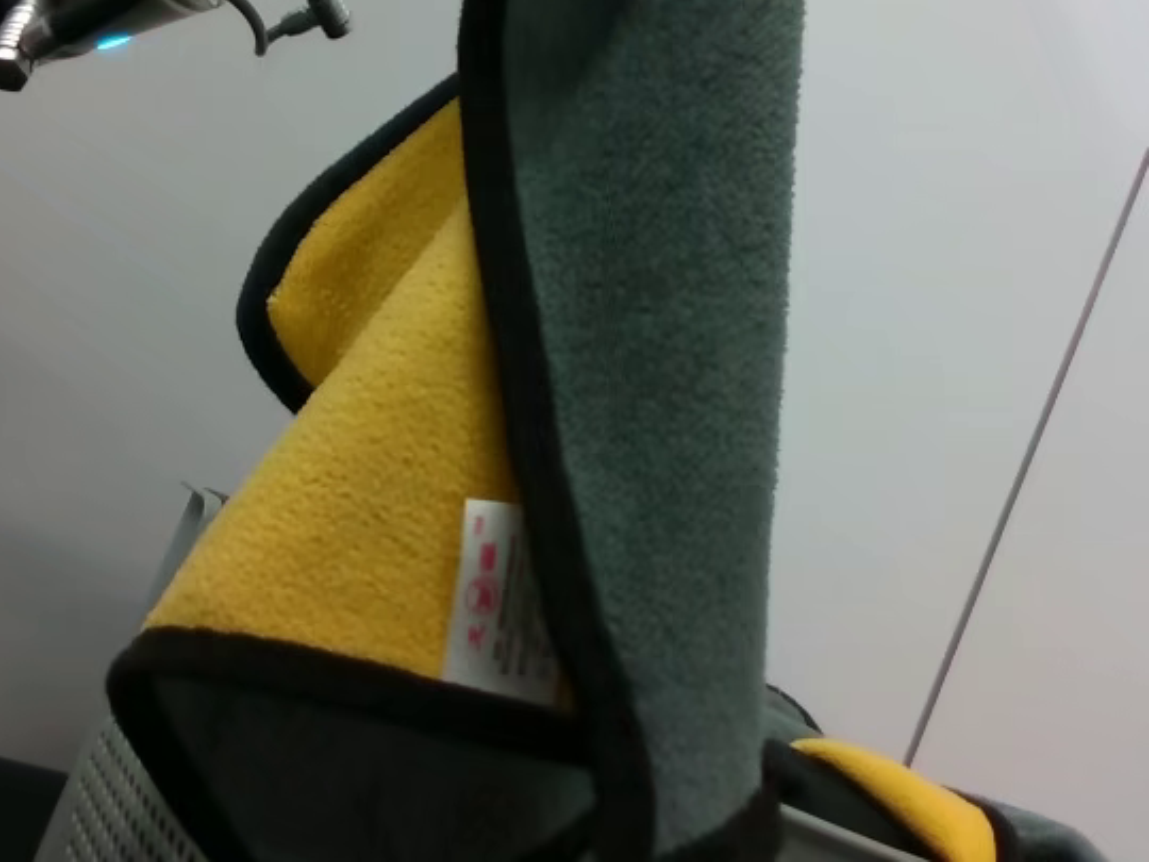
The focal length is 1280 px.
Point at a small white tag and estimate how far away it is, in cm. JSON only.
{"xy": [498, 650], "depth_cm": 18.6}
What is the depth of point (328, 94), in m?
0.78
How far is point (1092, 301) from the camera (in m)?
0.62
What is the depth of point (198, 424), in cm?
75.4
